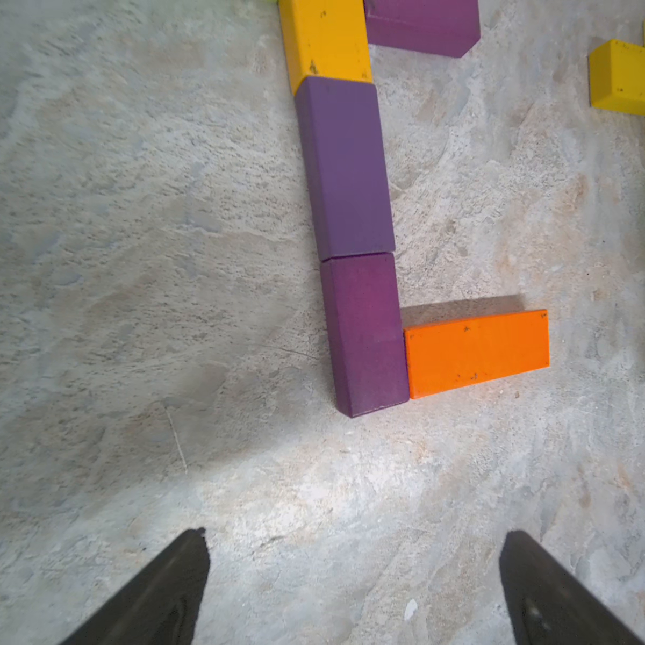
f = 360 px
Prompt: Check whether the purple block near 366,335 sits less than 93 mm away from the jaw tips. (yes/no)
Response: yes

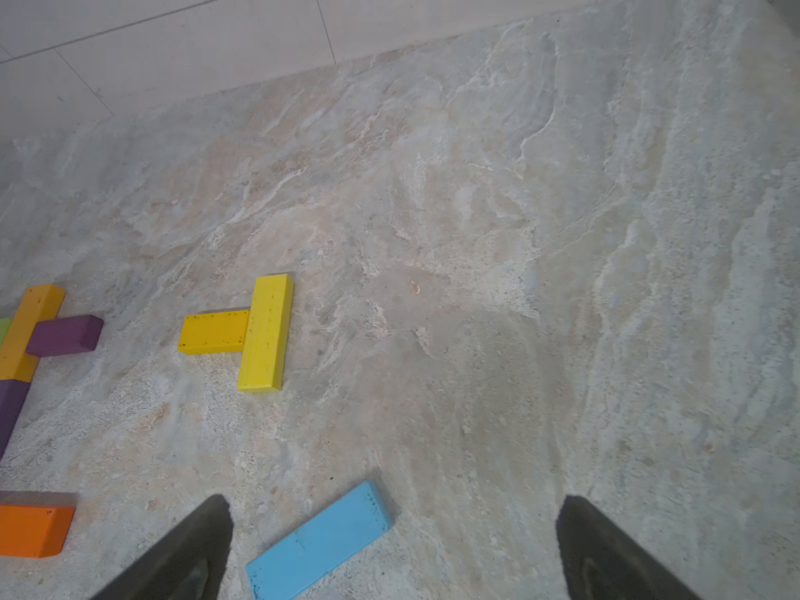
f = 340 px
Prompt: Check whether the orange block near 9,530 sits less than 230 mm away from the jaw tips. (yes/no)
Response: no

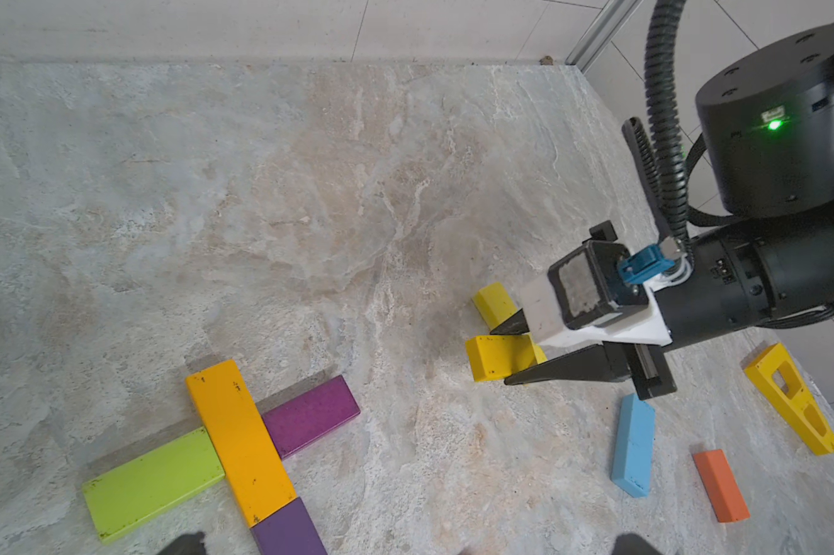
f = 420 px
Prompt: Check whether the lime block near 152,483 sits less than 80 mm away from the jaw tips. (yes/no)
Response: no

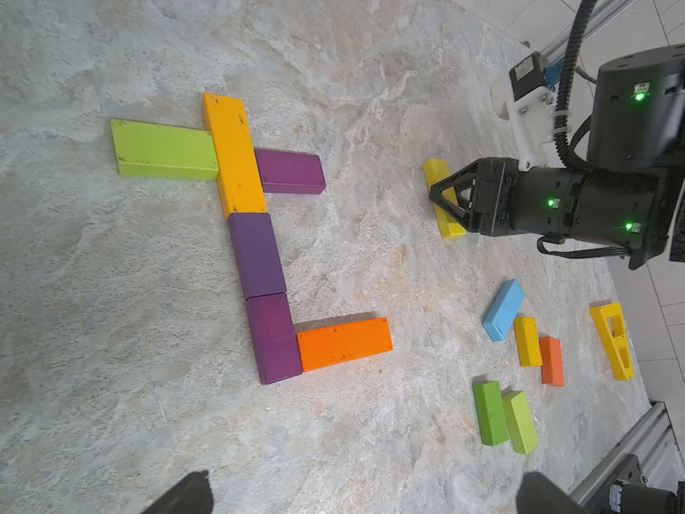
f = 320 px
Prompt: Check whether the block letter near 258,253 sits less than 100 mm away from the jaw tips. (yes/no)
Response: no

